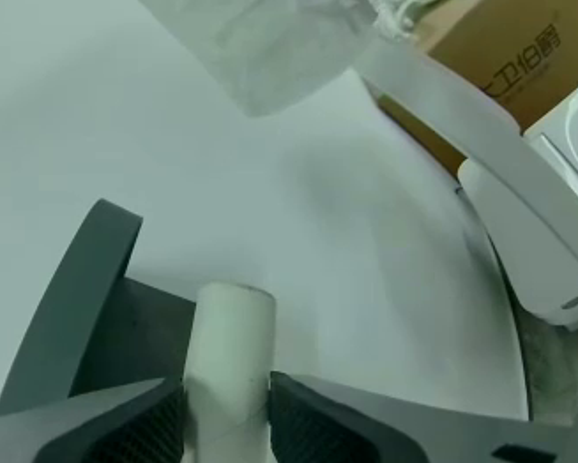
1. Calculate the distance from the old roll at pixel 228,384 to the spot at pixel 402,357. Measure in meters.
roughly 0.307 m
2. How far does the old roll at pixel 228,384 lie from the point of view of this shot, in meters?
0.104 m.
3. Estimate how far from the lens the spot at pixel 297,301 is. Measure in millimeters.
Depth: 270 mm.
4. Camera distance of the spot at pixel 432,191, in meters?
0.721 m or so.
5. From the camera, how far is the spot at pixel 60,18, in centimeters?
Estimated at 25.3 cm.
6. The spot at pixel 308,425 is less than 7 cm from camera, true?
no
